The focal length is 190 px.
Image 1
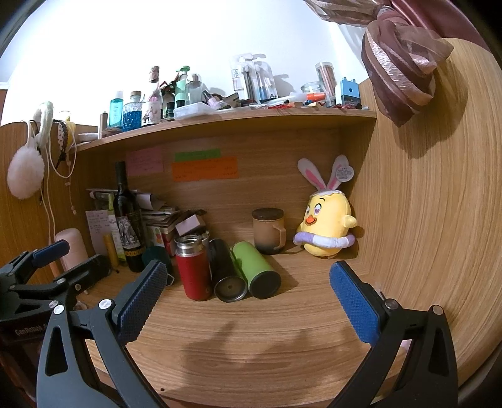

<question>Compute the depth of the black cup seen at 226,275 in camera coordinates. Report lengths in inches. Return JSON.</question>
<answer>{"answer_in": 13.7}</answer>
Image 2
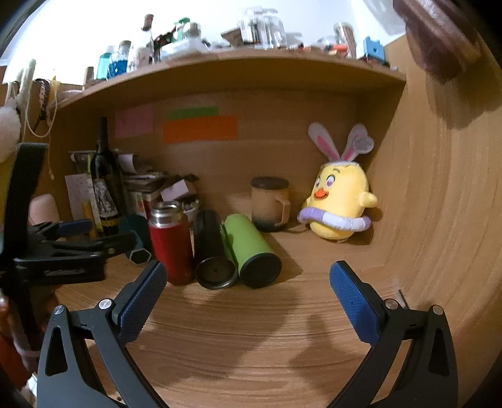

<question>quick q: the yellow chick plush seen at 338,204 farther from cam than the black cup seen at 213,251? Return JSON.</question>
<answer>{"answer": true}</answer>
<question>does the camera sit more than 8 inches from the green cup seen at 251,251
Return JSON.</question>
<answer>{"answer": true}</answer>
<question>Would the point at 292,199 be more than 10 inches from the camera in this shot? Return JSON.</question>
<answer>{"answer": true}</answer>
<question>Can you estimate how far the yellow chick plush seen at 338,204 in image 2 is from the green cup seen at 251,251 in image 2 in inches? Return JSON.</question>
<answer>{"answer_in": 8.1}</answer>
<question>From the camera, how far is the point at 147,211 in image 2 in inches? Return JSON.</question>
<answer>{"answer_in": 16.9}</answer>
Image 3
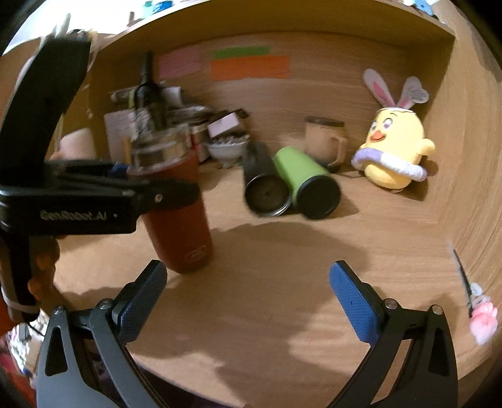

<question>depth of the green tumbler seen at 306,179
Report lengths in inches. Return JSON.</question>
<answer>{"answer_in": 9.0}</answer>
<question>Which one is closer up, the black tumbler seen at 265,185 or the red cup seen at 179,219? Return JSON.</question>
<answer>{"answer": "red cup"}</answer>
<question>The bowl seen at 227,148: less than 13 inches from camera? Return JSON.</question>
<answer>{"answer": false}</answer>
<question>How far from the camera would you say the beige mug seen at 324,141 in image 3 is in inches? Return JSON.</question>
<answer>{"answer_in": 14.0}</answer>
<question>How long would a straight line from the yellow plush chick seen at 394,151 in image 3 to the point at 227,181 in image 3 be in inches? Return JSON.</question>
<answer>{"answer_in": 12.8}</answer>
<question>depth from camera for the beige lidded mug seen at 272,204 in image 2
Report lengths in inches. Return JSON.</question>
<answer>{"answer_in": 16.7}</answer>
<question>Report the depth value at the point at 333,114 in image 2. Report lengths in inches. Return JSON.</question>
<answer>{"answer_in": 16.8}</answer>
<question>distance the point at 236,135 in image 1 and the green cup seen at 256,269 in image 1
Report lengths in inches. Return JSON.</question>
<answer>{"answer_in": 15.1}</answer>
